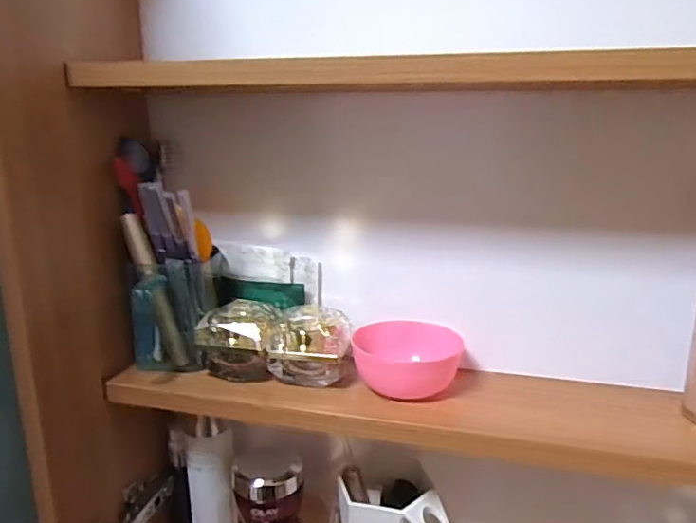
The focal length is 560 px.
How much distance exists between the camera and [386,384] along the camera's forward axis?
427 mm

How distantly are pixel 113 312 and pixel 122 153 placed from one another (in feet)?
0.426

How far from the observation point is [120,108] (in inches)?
17.85

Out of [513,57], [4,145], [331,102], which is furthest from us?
[331,102]

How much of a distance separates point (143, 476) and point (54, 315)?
20.7 centimetres

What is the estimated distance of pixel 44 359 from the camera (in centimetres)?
39.6

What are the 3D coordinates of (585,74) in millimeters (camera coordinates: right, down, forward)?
(132, -104, 311)

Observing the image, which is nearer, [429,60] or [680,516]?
[429,60]

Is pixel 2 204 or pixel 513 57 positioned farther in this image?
pixel 2 204

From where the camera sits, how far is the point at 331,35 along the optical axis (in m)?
0.501

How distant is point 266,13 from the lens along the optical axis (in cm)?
48.7

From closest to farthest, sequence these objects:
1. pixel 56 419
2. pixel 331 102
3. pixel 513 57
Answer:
pixel 513 57 < pixel 56 419 < pixel 331 102

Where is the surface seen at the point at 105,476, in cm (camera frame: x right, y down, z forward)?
(-20.0, 17.7, 46.4)

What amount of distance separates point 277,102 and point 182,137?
9.1 cm

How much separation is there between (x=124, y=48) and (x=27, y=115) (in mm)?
126

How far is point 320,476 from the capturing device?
1.747 ft

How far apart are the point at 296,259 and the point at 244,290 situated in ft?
0.189

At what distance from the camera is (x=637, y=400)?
0.416 metres

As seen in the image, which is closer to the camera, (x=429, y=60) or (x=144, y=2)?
(x=429, y=60)

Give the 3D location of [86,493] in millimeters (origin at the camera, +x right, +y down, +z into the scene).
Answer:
(-207, 183, 446)

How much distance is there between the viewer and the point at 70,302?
417mm

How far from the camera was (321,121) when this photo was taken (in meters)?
0.463

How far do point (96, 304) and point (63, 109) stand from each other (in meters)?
0.147
